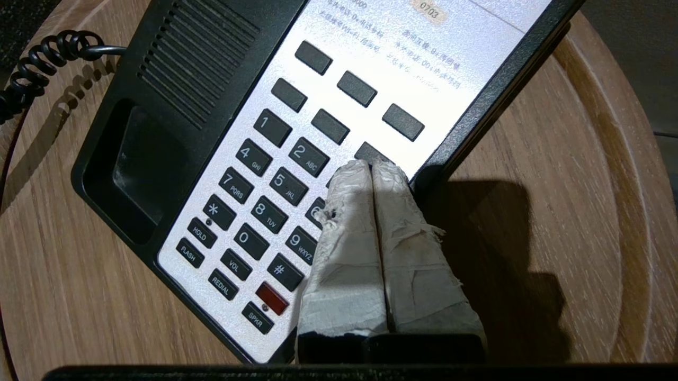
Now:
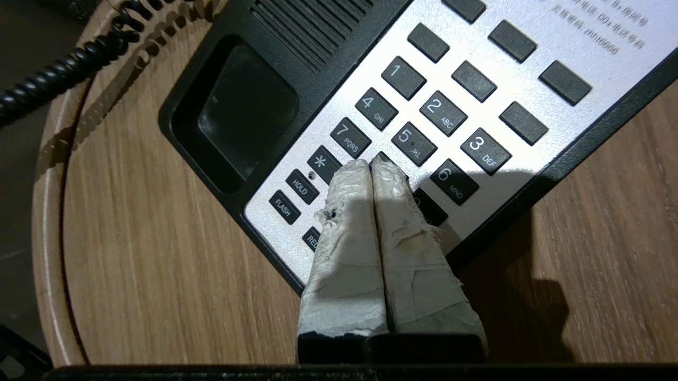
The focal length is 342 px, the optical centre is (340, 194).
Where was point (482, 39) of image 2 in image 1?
[332, 88]
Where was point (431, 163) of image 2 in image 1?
[304, 202]
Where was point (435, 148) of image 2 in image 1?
[306, 188]
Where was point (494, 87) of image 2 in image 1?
[347, 130]
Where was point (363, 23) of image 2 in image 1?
[233, 82]
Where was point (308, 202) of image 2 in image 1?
[209, 247]
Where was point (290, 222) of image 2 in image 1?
[196, 266]
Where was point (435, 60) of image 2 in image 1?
[297, 110]
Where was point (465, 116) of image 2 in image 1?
[327, 158]
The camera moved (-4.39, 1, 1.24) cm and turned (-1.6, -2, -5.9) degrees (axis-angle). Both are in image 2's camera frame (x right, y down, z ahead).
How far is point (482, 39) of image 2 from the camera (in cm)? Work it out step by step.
In image 1: (332, 88)
Lens distortion: small
Corrected for the turn = (332, 88) rotated by (1.6, 2, 5.9) degrees = (355, 78)
Shift in x = 355 - 482 = -127 px
Pixels from centre = 355 - 340 = 15 px
Depth = (focal length * move right - pixels from centre * move ahead) / shift = (342 * (-4.39) - 15 * 1.24) / (-127) = (-1501.38 - 18.6) / (-127) = -1519.98 / (-127) = 12.0 cm
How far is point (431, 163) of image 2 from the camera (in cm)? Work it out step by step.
In image 1: (304, 202)
Lens distortion: small
Corrected for the turn = (304, 202) rotated by (1.6, 2, 5.9) degrees = (316, 189)
Shift in x = 316 - 431 = -115 px
Pixels from centre = 316 - 340 = -24 px
Depth = (focal length * move right - pixels from centre * move ahead) / shift = (342 * (-4.39) - (-24) * 1.24) / (-115) = (-1501.38 - (-29.76)) / (-115) = -1471.62 / (-115) = 12.8 cm
